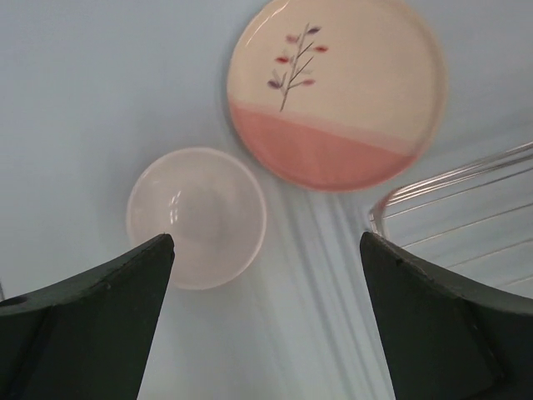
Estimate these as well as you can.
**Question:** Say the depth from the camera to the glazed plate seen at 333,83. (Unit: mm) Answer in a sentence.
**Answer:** The photo places the glazed plate seen at 333,83 at a depth of 318 mm.

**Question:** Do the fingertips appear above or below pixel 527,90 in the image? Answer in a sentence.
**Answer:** The fingertips appear below pixel 527,90 in the image.

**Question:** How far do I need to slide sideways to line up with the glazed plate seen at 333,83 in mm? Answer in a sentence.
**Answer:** The lateral shift required before the jaws line up with the glazed plate seen at 333,83 is 66 mm to the right.

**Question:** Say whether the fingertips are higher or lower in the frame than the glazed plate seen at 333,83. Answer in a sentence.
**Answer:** In the frame, the fingertips appear lower than the glazed plate seen at 333,83.

